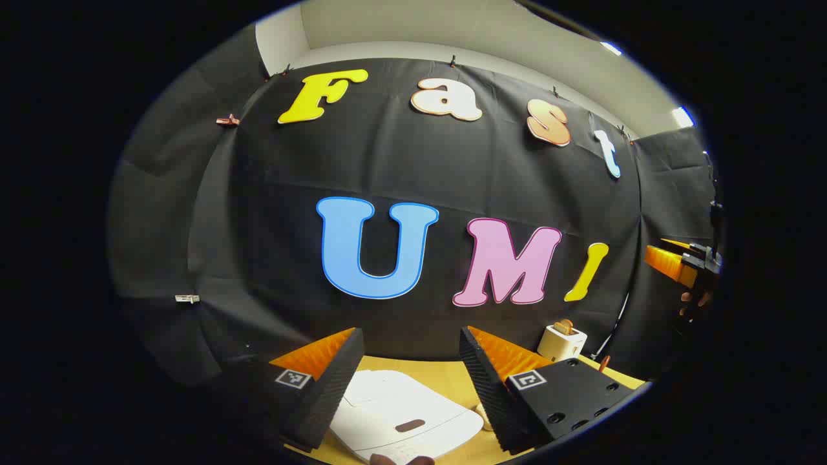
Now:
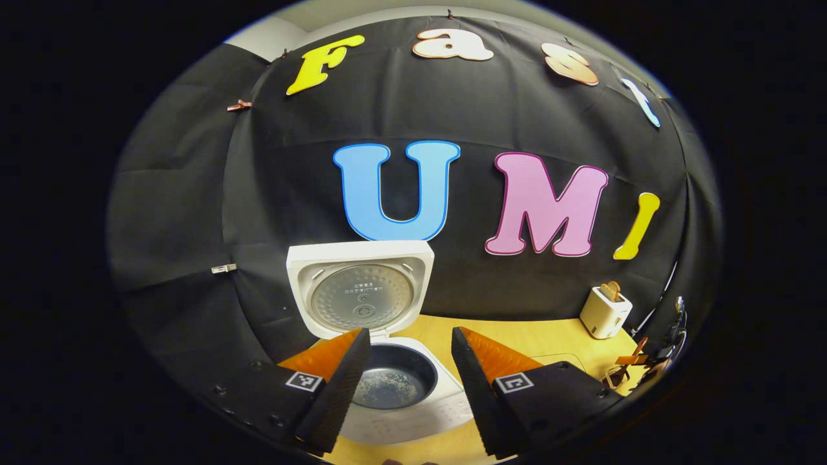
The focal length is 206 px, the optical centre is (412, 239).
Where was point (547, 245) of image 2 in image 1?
[506, 296]
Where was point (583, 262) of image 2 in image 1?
[537, 307]
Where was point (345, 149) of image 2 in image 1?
[330, 200]
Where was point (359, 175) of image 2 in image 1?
[341, 229]
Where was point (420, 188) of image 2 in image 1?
[399, 248]
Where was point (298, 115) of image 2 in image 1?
[285, 150]
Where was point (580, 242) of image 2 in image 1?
[535, 291]
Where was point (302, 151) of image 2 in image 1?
[283, 191]
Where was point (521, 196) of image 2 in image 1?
[486, 257]
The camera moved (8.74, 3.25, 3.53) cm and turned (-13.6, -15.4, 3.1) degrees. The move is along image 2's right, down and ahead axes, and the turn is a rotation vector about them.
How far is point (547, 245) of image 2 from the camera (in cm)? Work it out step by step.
In image 1: (506, 296)
Lens distortion: too large to triangulate
Estimated depth ≈ 48.9 cm
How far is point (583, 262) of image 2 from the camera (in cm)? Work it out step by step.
In image 1: (537, 307)
Lens distortion: too large to triangulate
Estimated depth ≈ 48.0 cm
